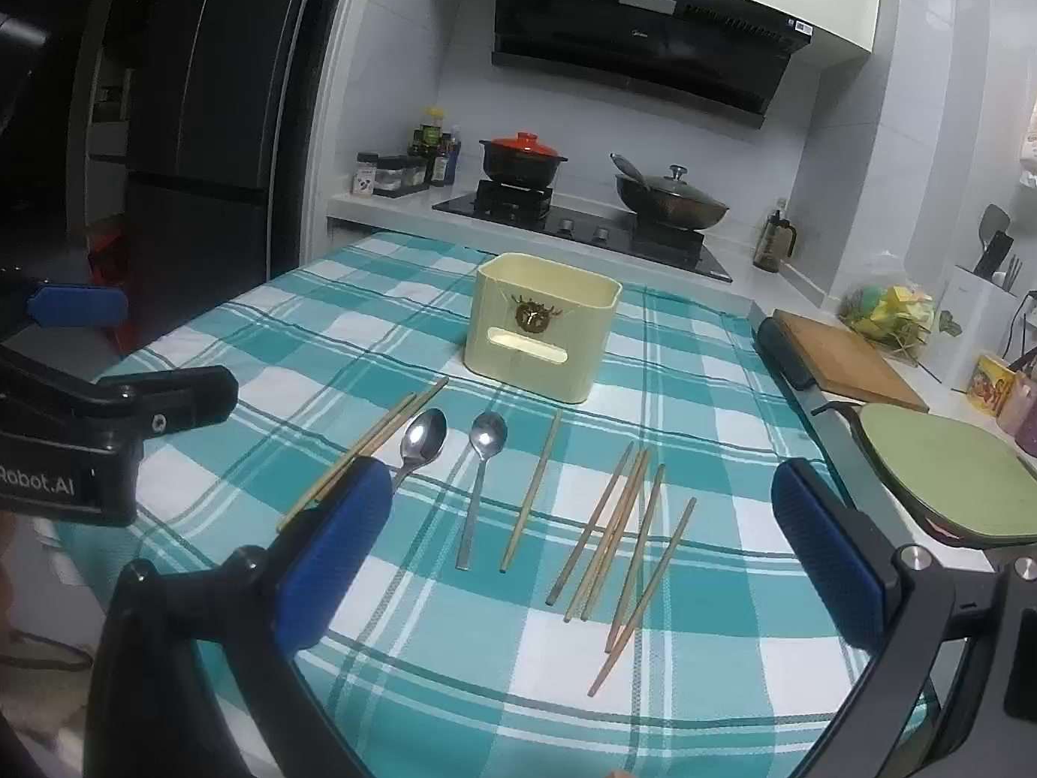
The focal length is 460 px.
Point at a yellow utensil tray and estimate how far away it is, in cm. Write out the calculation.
Pixel: (539, 315)
Edges: (471, 306), (604, 344)
Apparent size = sqrt((604 - 471)^2 + (344 - 306)^2) = 138 px
True size: about 15.8 cm
Depth = focal length * true size / apparent size = 460 * 15.8 / 138 = 52.7 cm
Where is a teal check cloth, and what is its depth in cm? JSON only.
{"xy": [443, 671], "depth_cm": 20.9}
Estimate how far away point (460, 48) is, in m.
1.345
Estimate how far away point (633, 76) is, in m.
1.264
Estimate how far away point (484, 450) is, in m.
0.418
